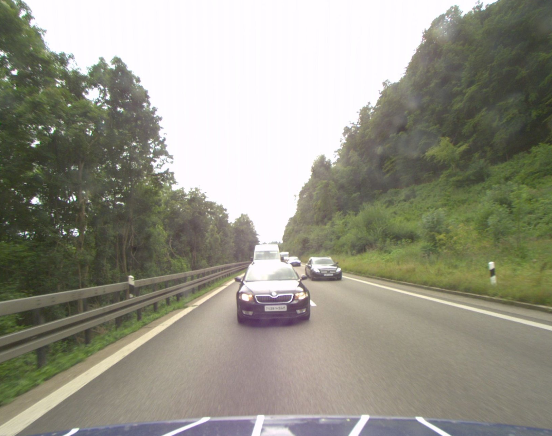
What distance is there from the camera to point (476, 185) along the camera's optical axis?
57883 mm

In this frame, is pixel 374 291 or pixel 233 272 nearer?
pixel 374 291

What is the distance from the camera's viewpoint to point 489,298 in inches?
372

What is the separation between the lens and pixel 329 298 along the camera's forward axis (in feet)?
37.8

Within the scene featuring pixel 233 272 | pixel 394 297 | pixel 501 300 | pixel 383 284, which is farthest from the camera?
pixel 233 272

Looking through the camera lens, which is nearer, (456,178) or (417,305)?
(417,305)

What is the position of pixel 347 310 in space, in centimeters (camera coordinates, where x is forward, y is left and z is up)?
(911, -213, -278)

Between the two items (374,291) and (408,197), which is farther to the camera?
(408,197)

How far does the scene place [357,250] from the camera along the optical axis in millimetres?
42362

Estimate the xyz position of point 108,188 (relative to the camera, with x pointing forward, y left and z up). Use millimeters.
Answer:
(18861, 10317, 1759)

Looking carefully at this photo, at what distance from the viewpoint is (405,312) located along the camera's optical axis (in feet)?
27.9

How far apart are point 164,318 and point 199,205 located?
2736 cm

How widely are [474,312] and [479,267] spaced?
6.93 metres

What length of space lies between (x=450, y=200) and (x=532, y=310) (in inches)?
2083

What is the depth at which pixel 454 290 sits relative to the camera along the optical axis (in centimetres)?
1121

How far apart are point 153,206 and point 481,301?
19092 millimetres

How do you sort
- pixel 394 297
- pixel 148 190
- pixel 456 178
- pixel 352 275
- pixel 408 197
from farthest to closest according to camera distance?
pixel 408 197
pixel 456 178
pixel 352 275
pixel 148 190
pixel 394 297

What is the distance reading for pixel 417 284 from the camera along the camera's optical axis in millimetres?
13964

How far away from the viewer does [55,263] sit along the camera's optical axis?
1039 cm

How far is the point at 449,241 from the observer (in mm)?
20332

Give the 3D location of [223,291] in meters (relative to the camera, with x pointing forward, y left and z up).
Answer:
(15.83, 2.84, -3.90)

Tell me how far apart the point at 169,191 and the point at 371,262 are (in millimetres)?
24847

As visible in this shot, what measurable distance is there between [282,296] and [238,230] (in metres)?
67.7
